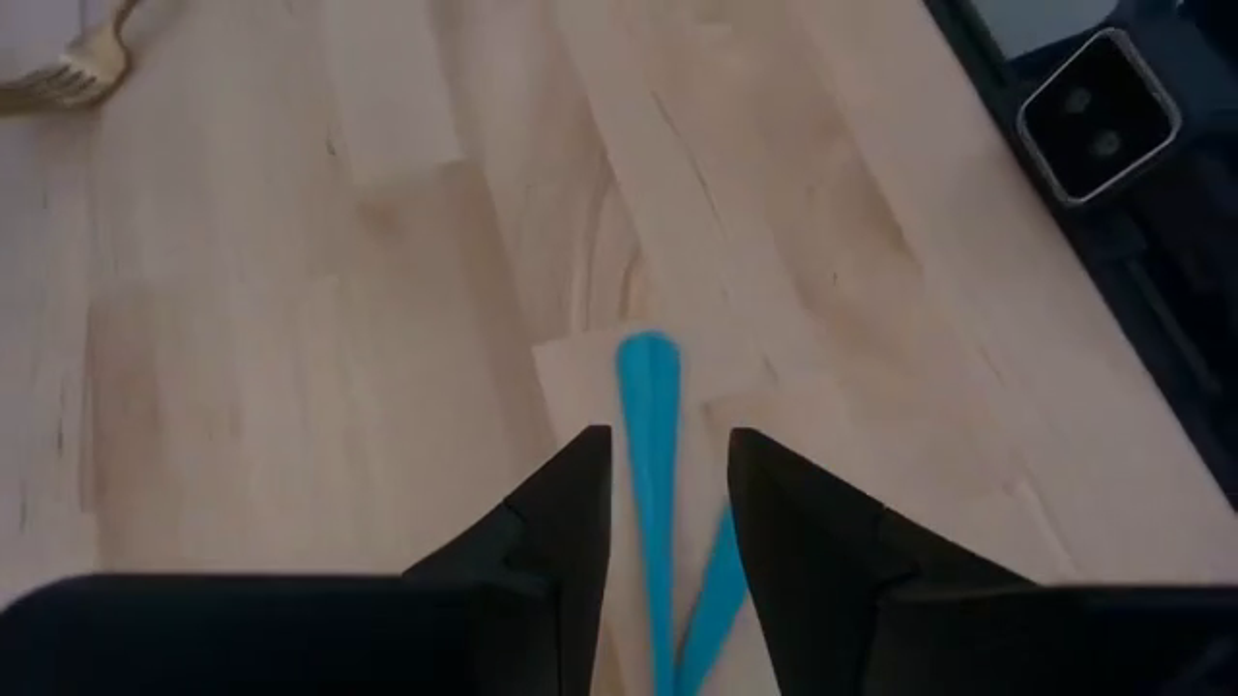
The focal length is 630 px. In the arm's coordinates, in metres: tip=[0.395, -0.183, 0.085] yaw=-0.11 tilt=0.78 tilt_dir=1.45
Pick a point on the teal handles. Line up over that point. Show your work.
Teal handles: at (656, 464)
Where the gripper would land: (656, 531)
Offset right in the picture ~ 0.000 m
Offset up in the picture ~ 0.019 m
Picture right, in the arm's axes = (cos(yaw), sin(yaw)) = (cos(-0.11), sin(-0.11)) = (0.994, -0.110)
Picture up, in the arm's axes = (-sin(yaw), cos(yaw)) = (0.110, 0.994)
Move = offset right * picture right + offset up * picture up = 0.000 * (0.994, -0.110) + 0.019 * (0.110, 0.994) = (0.002, 0.019) m
Target = tip + move = (0.395, -0.183) + (0.002, 0.019) = (0.397, -0.164) m
Distance to move = sqrt(0.002**2 + 0.019**2) = 0.019 m
Lined up already (within 0.02 m)? 0.019 < 0.02, so yes
